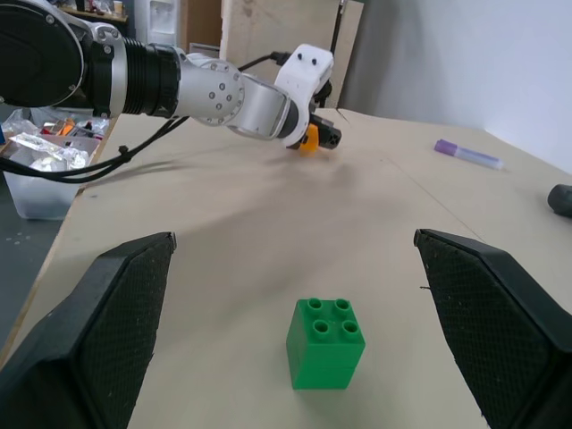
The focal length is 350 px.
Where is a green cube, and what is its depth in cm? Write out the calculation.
Pixel: (326, 343)
Opposite edges: (325, 299), (325, 389)
Apparent size = 389 - 299 = 90 px
Real size ≈ 4.8 cm
Distance = focal length · real size / apparent size = 350 · 4.8 / 90 = 18.7 cm
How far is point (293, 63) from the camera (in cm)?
39.5
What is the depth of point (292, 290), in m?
0.253
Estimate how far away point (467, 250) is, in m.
0.079
